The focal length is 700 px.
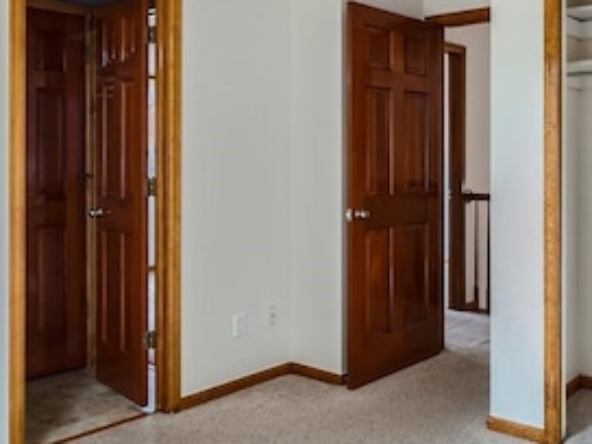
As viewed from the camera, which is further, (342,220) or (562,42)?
(342,220)

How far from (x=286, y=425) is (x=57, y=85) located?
231 centimetres

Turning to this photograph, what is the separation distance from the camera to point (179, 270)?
3.58 m

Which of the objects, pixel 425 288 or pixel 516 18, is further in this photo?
pixel 425 288

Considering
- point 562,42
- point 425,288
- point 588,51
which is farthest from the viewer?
point 425,288

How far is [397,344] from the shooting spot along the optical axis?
13.1 ft

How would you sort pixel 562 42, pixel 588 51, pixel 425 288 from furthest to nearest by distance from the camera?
pixel 425 288
pixel 588 51
pixel 562 42

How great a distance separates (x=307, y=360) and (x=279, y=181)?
3.32ft

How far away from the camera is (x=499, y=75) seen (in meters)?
2.92

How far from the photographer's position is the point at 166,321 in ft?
11.7

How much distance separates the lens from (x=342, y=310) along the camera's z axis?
384cm

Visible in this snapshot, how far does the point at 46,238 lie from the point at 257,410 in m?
1.63

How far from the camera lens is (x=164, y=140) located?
11.5 ft

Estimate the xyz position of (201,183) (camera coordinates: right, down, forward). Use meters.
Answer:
(-0.44, -0.20, 3.64)

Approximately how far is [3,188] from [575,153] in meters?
2.56

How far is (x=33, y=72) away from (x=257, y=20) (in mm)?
1284

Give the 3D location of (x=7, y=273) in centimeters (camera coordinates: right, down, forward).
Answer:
(-107, 18, 300)

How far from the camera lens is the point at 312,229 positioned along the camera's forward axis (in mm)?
3978

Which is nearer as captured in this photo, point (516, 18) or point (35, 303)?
point (516, 18)

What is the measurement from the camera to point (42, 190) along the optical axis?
427cm

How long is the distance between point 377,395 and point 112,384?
141 cm

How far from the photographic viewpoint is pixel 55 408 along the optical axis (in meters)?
3.77

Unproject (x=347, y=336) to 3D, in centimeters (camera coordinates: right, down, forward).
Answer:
(29, 60, 379)
